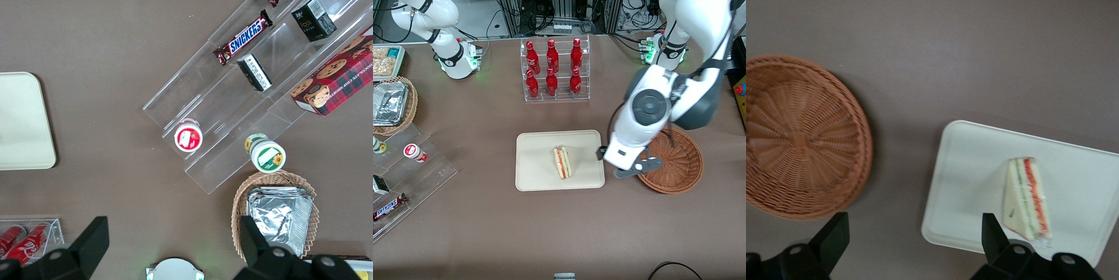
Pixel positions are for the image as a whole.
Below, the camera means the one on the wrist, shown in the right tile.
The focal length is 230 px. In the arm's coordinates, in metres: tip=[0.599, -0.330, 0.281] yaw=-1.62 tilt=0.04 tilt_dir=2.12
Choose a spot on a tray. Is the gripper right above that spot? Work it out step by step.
Tray: pixel (972, 175)
Going straight down, the gripper lands at: (932, 143)
Error right in the image ≈ 0.080 m
Error up in the image ≈ -0.066 m
Image right, in the arm's axes = (cos(yaw), sin(yaw)) = (cos(-1.62), sin(-1.62)) = (-0.049, -0.999)
Image up, in the arm's axes = (-sin(yaw), cos(yaw)) = (0.999, -0.049)
Move = error right · image right + error up · image up = 0.080 · (-0.049, -0.999) + (-0.066) · (0.999, -0.049) = (-0.070, -0.077) m
Goal = tip + move = (0.599, -0.330) + (-0.070, -0.077) = (0.529, -0.407) m
Length of the move = √((-0.070)² + (-0.077)²) = 0.104 m
Lined up (within 0.02 m)? 0.104 ≥ 0.02, so no
